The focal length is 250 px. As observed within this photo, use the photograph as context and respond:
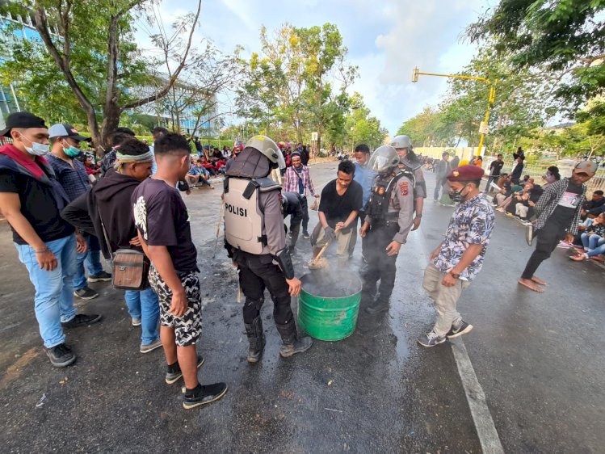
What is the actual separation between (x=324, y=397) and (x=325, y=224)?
6.49 ft

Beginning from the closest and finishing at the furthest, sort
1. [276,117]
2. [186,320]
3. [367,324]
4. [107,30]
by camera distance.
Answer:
[186,320] < [367,324] < [107,30] < [276,117]

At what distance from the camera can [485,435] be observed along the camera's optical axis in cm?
192

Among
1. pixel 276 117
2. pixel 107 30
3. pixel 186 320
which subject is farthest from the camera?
pixel 276 117

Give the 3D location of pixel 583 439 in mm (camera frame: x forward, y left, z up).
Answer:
(1922, -2125, -1607)

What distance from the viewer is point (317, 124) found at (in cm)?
3185

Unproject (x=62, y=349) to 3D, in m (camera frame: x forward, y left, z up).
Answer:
(2.47, 2.32, -1.18)

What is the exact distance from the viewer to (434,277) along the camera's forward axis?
9.36 ft

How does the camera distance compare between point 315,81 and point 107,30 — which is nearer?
point 107,30

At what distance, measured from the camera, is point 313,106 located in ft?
95.3

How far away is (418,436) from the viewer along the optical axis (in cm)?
190

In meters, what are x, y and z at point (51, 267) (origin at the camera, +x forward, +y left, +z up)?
(2.34, 2.30, -0.37)

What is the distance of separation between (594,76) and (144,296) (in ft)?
29.6

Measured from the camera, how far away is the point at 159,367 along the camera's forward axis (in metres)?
2.44

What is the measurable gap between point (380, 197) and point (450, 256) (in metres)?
1.05

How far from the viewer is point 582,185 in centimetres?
389

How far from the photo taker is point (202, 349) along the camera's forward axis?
2.69 m

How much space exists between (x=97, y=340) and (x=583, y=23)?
1074 centimetres

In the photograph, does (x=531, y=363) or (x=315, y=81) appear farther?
(x=315, y=81)

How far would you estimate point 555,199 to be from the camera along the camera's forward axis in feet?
13.3

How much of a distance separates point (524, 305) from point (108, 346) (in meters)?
5.38

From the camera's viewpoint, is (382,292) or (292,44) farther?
(292,44)

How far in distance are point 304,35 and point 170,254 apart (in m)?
32.8
